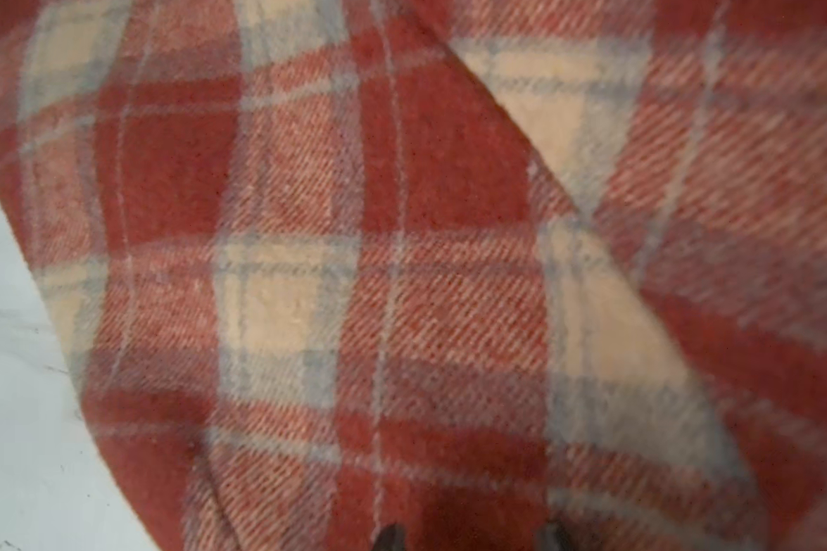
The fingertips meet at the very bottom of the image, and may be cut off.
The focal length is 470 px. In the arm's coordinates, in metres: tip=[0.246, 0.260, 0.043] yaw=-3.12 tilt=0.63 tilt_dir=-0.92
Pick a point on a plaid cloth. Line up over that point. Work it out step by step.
Plaid cloth: pixel (528, 189)
Where the gripper would land: (490, 529)
Error right in the picture ≈ 0.008 m
Error up in the picture ≈ 0.069 m
Picture right, in the arm's axes = (cos(yaw), sin(yaw)) = (cos(-3.12), sin(-3.12)) = (-1.000, -0.022)
Picture up, in the arm's axes = (-sin(yaw), cos(yaw)) = (0.022, -1.000)
Move = error right · picture right + error up · picture up = 0.008 · (-1.000, -0.022) + 0.069 · (0.022, -1.000) = (-0.006, -0.069) m
New position = tip + move = (0.246, 0.260) + (-0.006, -0.069) = (0.240, 0.191) m
Length of the move = √((-0.006)² + (-0.069)²) = 0.069 m
Lined up before moving (within 0.02 m)? 0.069 ≥ 0.02, so no
